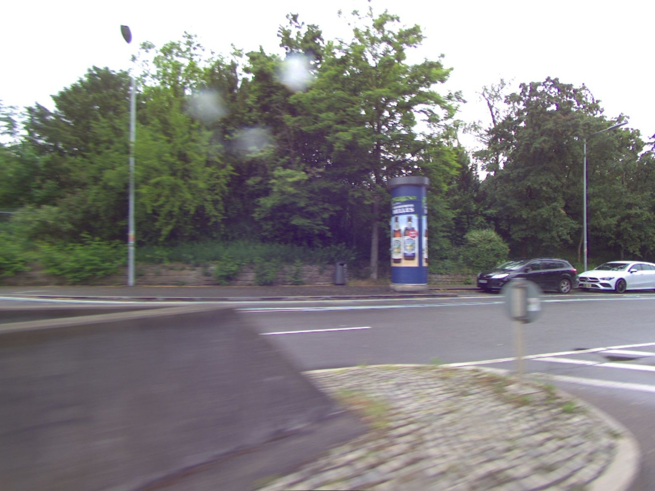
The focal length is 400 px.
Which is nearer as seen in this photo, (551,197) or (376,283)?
(376,283)

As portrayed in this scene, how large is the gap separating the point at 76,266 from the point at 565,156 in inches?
924

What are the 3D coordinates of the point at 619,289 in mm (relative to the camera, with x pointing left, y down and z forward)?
(-12878, 1892, 17786)

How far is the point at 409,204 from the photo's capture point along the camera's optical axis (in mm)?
14987

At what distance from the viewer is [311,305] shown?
10.8m

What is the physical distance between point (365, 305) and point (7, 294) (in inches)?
394

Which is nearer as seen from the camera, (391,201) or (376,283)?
(391,201)

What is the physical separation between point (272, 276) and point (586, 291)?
1285 centimetres

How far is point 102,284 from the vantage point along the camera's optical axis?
46.7ft

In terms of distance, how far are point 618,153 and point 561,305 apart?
18689mm

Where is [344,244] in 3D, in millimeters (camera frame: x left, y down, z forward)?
(-857, -65, 19745)

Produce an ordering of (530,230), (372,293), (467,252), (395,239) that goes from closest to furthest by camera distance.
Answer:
(372,293) → (395,239) → (467,252) → (530,230)

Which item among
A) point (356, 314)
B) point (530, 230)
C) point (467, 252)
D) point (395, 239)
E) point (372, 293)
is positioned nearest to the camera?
point (356, 314)

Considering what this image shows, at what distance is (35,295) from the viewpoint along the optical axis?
11.5m

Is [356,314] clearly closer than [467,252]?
Yes

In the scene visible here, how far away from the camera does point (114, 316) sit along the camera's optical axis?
28.6 ft

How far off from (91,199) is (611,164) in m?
28.0

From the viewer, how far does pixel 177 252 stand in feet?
53.0

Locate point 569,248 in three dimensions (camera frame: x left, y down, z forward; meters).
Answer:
(-16.83, 0.23, 28.09)

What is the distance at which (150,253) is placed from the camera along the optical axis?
51.2 feet

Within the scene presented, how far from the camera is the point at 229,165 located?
52.3ft

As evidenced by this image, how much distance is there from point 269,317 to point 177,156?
9674 millimetres

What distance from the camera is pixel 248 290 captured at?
13570mm
